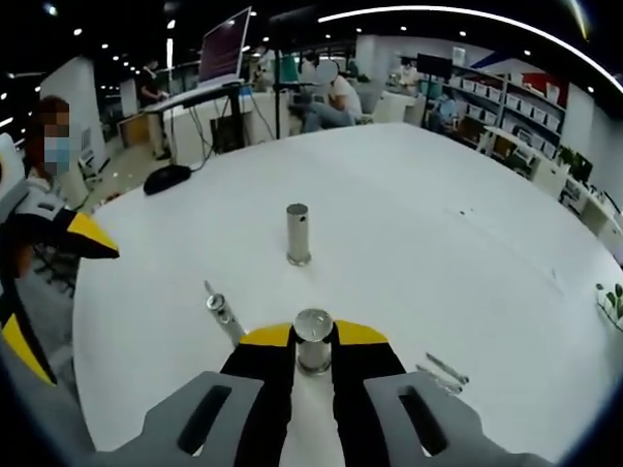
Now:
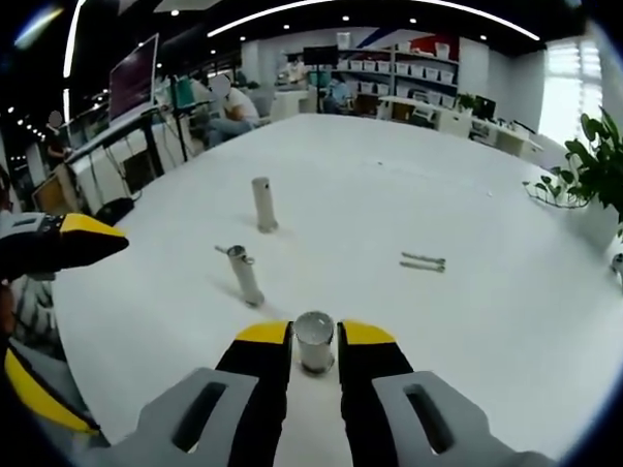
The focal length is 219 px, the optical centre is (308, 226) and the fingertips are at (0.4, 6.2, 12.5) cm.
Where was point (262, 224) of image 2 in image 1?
[293, 255]
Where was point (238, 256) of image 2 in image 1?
[217, 310]
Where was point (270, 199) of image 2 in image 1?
[305, 232]
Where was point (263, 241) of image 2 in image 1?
[288, 274]
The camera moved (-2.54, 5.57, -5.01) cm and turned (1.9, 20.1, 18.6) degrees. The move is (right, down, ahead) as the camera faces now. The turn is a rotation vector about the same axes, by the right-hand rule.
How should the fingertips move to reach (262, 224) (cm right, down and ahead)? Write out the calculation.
Match in image 1: (293, 255)
Lens distortion: small
Corrected for the turn = (293, 255) rotated by (-1.9, -20.1, -18.6) degrees = (224, 282)
Shift in y = 282 − 224 = 58 px
Pixels from centre = 282 − 226 = 56 px
Depth = (focal length × move down − pixels from centre × move ahead) / shift = (219 × 5.57 − 56 × (-5.01)) / 58 = (1219.83 − (-280.56)) / 58 = 1500.39 / 58 = 25.9 cm
Right of the camera = (x − centre x) × depth / focal length = (262 − 308) × 25.9 / 219 = -5.4 cm
Down from the camera = (y − centre y) × depth / focal length = (224 − 226) × 25.9 / 219 = -0.2 cm
From the fingertips = (right, down, depth) − fingertips = (-5.4, -0.2, 25.9) − (0.4, 6.2, 12.5) = (-5.8, -6.4, 13.4) cm
Between the fingers? no
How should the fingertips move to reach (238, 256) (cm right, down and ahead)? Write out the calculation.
Match in image 1: (217, 310)
Lens distortion: too large to triangulate
Depth by eye ≈ 14.3 cm
Right of the camera ≈ -4.8 cm
Down from the camera ≈ 2.1 cm
From the fingertips = (right, down, depth) − fingertips = (-4.8, 2.1, 14.3) − (0.4, 6.2, 12.5) = (-5.2, -4.1, 1.8) cm
Between the fingers? no
